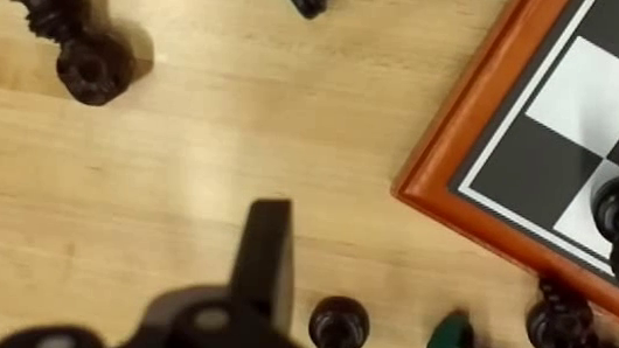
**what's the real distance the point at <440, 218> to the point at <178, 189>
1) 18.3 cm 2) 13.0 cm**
2

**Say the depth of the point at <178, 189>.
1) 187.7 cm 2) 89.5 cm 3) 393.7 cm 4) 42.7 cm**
4

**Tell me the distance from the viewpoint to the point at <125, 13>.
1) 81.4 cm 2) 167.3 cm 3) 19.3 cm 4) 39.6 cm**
4

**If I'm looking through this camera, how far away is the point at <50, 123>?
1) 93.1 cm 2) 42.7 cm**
2

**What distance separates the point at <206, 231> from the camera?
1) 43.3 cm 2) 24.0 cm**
1

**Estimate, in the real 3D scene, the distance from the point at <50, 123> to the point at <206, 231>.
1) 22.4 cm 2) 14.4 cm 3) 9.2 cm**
3

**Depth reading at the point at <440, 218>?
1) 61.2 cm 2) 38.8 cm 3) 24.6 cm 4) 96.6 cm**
2

